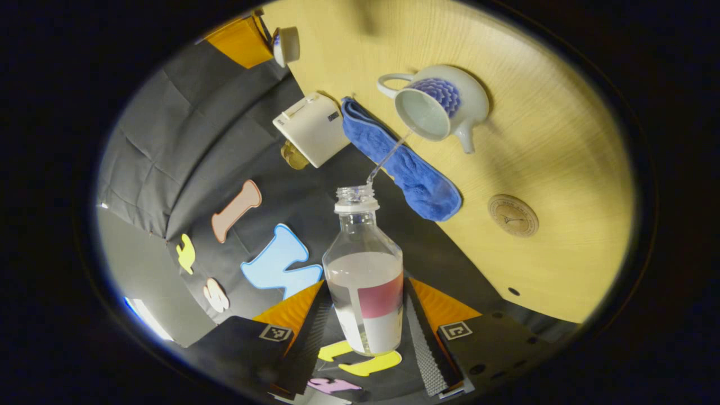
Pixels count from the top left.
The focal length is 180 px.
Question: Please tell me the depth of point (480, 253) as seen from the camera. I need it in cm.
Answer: Looks like 40.9 centimetres.

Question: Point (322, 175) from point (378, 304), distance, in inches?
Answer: Around 19.1 inches.

